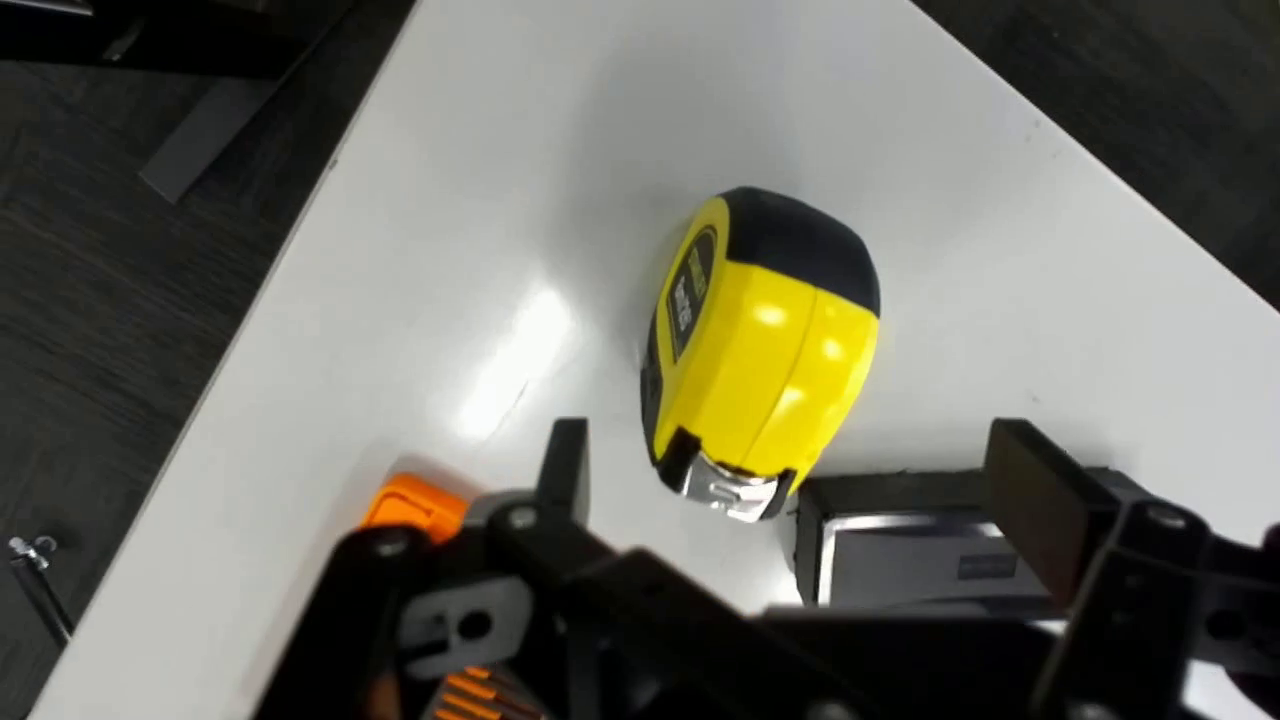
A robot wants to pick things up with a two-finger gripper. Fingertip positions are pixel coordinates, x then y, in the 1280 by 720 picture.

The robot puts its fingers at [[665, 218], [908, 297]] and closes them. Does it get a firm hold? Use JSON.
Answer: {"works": true}

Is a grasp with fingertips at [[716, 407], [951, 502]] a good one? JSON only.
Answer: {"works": false, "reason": "finger_hits_object"}

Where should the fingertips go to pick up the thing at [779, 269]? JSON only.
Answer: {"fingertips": [[624, 288], [874, 404]]}

